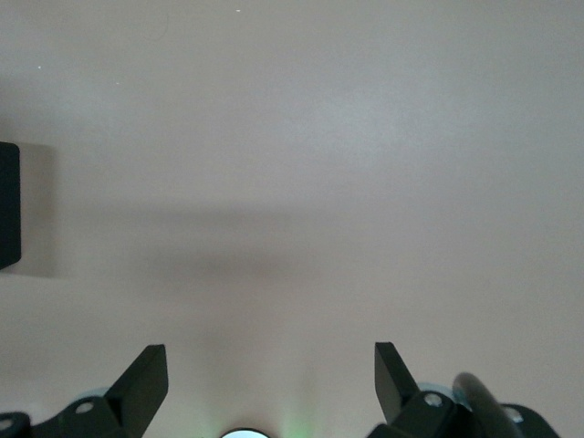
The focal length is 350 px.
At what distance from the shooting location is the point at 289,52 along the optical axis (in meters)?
0.593

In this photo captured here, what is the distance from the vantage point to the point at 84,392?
0.719 metres

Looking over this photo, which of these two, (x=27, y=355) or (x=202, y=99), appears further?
(x=27, y=355)

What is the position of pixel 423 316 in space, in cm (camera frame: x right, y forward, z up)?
(24.4, 66.4, -18.1)

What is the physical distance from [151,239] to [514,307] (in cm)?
68.9

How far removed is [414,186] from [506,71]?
241mm

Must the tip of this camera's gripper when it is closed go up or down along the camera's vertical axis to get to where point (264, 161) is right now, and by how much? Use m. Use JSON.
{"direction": "up", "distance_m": 0.163}

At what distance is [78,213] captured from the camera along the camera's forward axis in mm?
655

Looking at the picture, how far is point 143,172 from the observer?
63.7 centimetres

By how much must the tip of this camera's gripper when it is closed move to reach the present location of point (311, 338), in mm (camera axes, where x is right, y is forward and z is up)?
(44, 517, -169)

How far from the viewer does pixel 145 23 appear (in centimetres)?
59.3

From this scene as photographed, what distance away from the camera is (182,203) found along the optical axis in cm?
64.4

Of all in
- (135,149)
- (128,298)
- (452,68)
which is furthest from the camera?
(128,298)

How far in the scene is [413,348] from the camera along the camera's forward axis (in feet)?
2.218

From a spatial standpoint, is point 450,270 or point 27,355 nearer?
point 450,270

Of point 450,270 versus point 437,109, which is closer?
point 437,109

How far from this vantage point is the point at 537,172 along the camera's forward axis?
2.007 feet

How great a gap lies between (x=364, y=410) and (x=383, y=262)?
30.9 centimetres

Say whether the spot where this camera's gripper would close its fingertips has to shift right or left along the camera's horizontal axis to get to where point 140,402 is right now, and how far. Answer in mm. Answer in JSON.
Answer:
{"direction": "left", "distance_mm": 44}

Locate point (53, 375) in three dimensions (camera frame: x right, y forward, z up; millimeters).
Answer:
(-492, 715, -317)

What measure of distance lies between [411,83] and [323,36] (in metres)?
0.168

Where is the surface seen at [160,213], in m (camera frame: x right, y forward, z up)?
(-0.247, 0.649, 0.014)

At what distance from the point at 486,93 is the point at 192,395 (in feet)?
2.587

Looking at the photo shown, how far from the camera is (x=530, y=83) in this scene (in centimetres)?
58.8

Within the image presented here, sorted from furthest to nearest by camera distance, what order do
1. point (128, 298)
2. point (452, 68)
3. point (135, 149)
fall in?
point (128, 298), point (135, 149), point (452, 68)

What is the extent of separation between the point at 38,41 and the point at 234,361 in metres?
0.677

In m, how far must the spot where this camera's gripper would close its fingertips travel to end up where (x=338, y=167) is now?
0.492
